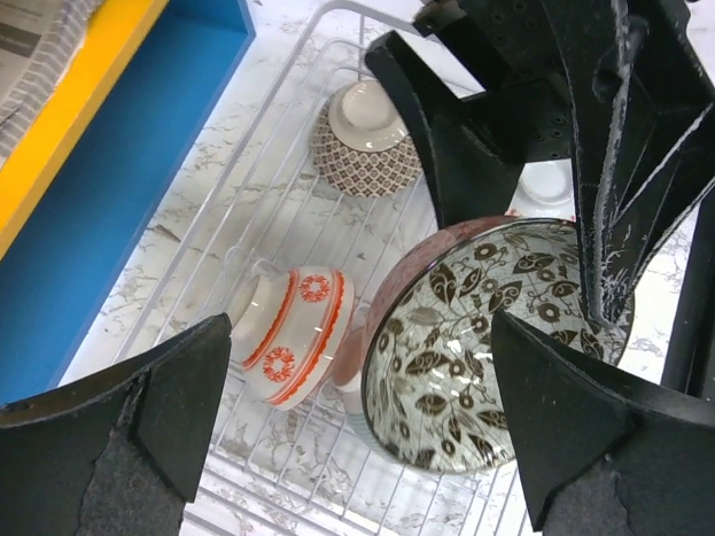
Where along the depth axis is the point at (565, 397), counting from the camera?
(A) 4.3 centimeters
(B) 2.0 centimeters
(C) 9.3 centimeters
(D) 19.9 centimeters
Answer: C
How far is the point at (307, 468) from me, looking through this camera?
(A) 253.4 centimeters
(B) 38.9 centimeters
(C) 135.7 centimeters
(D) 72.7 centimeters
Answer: B
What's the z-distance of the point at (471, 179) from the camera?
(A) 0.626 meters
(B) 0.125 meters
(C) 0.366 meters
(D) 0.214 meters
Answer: D
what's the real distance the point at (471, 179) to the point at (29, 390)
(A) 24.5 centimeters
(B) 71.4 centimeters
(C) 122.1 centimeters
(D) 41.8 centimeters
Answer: D
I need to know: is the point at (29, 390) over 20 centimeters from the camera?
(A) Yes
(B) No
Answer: A
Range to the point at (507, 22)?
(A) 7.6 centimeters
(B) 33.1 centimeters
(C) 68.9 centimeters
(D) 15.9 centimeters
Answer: D
